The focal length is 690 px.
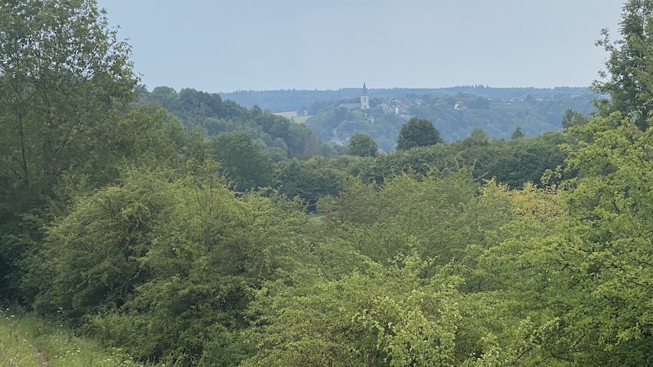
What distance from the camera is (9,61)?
101 ft

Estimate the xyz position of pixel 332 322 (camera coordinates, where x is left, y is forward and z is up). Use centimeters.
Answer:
(-12, 1330, -269)

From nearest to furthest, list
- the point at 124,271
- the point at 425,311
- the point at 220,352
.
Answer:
the point at 425,311, the point at 220,352, the point at 124,271

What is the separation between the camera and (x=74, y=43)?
104 feet

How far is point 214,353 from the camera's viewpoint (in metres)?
17.5

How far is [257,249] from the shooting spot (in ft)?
64.5

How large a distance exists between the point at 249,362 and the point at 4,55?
73.4 ft

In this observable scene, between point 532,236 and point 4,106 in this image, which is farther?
point 4,106

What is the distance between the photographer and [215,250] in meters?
19.4

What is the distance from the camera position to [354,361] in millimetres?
12962

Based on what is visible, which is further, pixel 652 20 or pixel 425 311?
pixel 652 20

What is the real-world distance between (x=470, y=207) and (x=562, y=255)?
1461cm

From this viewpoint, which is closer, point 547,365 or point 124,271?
point 547,365

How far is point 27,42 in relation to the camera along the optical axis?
31.0m

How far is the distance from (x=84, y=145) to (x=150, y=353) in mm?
16631

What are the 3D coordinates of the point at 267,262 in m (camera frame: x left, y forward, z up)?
(1.68, 19.52, -2.24)

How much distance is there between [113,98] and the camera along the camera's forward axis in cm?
3360

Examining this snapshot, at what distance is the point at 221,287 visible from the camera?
733 inches

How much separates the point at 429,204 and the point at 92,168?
16.3 m

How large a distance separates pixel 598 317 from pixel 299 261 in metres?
11.1

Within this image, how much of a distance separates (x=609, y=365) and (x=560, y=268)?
172cm

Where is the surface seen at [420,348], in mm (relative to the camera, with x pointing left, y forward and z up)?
(-1430, 10505, -2517)

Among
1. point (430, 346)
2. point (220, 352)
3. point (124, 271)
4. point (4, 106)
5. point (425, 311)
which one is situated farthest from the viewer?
point (4, 106)
